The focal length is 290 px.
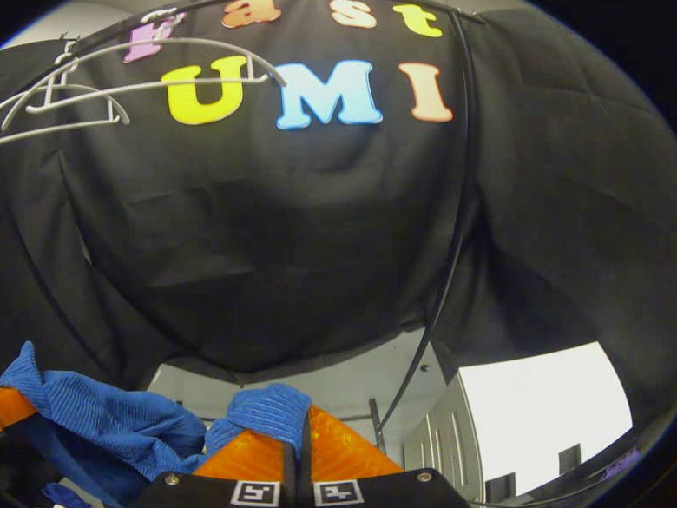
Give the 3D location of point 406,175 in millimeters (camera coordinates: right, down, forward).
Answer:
(242, -308, 917)

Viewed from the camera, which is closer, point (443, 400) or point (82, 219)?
point (443, 400)

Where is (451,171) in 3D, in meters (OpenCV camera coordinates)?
(0.432, -0.355, 0.949)

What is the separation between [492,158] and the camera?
85.6 cm

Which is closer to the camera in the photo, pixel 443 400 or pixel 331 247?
pixel 443 400

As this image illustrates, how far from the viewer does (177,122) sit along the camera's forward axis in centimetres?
75.0

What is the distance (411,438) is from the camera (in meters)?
0.638

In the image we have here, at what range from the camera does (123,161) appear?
74.4 cm

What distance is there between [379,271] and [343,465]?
0.989m

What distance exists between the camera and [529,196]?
74.8 centimetres

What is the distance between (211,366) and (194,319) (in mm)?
311

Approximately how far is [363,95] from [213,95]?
502 mm

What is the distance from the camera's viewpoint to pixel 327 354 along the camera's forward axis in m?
1.181

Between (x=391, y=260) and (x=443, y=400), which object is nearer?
(x=443, y=400)

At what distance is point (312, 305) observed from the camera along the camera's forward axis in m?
1.038

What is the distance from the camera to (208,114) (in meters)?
0.764

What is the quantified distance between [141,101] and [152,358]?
1.230 metres
